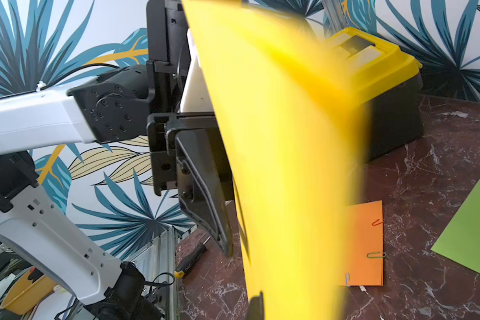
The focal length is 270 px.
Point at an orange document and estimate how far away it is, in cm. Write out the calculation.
Location: (364, 272)
Edge pixels: (350, 243), (382, 243)
Size in pixels = 382 - 350 = 32 px
Actual size ≈ 4.9 cm
Distance from the camera = focal length * actual size / size in pixels = 270 * 4.9 / 32 = 41.3 cm
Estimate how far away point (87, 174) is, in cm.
69.7
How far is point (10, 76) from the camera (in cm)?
58.8
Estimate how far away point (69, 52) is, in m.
0.607
